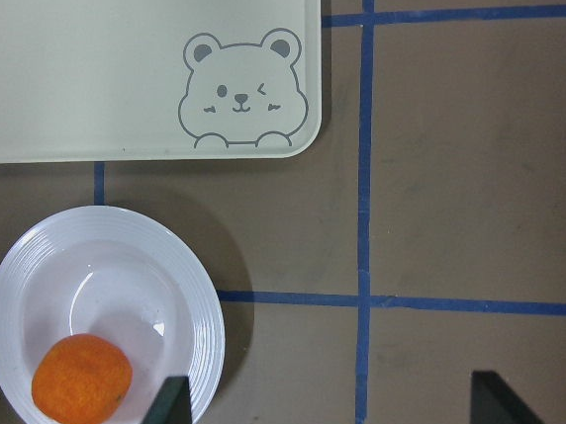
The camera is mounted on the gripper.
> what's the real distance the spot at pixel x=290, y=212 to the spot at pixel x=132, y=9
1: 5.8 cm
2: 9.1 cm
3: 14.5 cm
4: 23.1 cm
4
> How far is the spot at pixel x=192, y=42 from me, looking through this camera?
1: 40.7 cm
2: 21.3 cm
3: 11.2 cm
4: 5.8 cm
1
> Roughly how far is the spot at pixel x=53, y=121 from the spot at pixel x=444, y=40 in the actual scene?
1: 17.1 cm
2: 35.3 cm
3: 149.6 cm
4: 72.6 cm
2
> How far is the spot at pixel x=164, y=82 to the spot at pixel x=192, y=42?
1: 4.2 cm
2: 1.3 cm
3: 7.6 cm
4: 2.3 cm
1
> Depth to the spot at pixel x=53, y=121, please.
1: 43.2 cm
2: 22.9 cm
1
